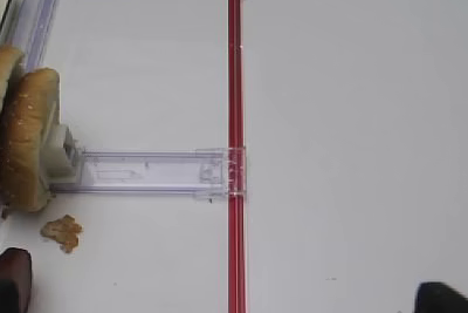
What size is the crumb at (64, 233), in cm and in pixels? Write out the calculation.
Actual span ≈ 2.4 cm
Edges: (51, 220), (77, 246)
Span in pixels = sqrt((77 - 51)^2 + (246 - 220)^2) = 37 px
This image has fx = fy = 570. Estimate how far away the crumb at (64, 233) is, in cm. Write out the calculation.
Depth = focal length * actual span / span in pixels = 570 * 2.4 / 37 = 37.0 cm
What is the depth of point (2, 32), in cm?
43.6
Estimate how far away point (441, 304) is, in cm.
10.6
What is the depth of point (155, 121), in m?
0.41
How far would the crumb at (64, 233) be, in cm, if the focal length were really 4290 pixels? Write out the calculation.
Depth = focal length * actual span / span in pixels = 4290 * 2.4 / 37 = 278.3 cm
